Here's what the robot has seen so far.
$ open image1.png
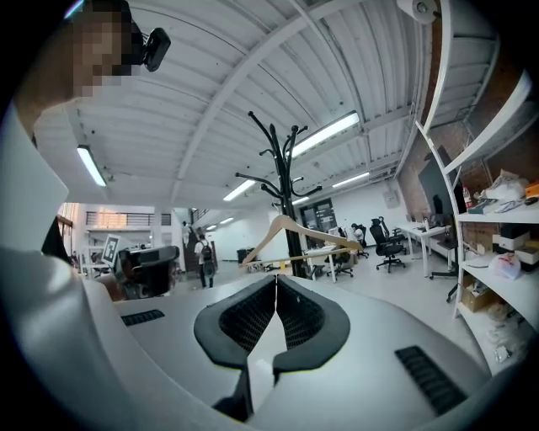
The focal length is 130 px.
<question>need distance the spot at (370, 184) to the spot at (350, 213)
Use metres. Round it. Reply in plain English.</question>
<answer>Just about 1.4 m.</answer>
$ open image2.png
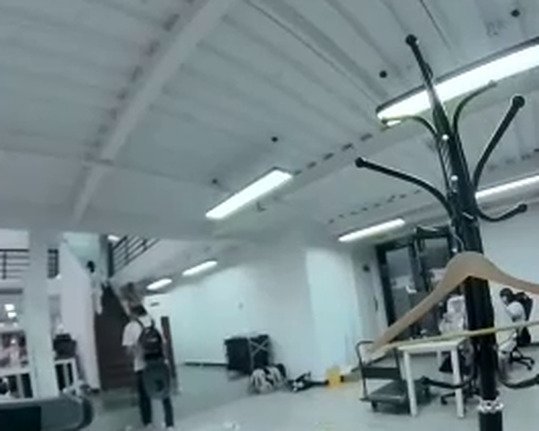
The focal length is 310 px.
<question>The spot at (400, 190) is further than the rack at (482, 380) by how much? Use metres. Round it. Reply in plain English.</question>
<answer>About 4.0 m.</answer>
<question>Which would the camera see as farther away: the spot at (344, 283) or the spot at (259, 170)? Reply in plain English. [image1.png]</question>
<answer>The farther one is the spot at (259, 170).</answer>
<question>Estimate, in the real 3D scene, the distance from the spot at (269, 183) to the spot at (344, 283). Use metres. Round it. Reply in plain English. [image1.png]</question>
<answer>My estimate is 2.8 m.</answer>
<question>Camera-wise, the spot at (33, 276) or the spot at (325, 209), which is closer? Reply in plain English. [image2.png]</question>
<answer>Going with the spot at (33, 276).</answer>
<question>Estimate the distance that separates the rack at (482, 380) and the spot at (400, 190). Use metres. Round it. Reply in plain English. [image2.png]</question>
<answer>About 4.3 m apart.</answer>
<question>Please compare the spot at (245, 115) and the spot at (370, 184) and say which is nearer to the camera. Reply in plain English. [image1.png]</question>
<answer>Going with the spot at (245, 115).</answer>
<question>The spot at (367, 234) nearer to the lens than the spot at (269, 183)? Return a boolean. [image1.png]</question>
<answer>false</answer>
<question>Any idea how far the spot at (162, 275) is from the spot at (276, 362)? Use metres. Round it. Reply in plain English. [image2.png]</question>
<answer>roughly 2.6 m</answer>
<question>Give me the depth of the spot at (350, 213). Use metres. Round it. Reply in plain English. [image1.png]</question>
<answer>The camera is 4.5 m from the spot at (350, 213).</answer>
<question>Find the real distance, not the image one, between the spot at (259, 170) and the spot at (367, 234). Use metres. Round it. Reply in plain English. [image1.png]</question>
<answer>Close to 4.6 m.</answer>
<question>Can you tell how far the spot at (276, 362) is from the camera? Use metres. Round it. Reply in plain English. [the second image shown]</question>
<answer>The camera is 4.8 m from the spot at (276, 362).</answer>
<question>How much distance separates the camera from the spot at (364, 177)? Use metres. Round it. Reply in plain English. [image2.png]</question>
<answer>Depth: 3.9 m.</answer>
